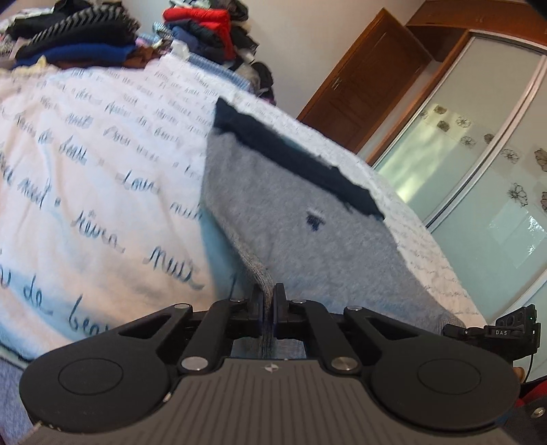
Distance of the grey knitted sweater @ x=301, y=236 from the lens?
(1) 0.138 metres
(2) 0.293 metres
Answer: (2)
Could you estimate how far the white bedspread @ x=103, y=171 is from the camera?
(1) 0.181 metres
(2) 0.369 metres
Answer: (1)
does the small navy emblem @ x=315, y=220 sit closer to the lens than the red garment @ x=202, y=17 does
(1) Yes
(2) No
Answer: (1)
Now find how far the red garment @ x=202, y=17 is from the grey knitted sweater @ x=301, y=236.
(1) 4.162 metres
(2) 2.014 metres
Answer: (2)
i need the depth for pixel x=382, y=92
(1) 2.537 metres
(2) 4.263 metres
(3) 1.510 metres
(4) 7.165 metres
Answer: (1)
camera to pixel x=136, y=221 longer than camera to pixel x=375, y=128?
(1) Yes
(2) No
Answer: (2)
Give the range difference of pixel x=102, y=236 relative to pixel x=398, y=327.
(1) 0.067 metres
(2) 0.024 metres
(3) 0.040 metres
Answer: (1)
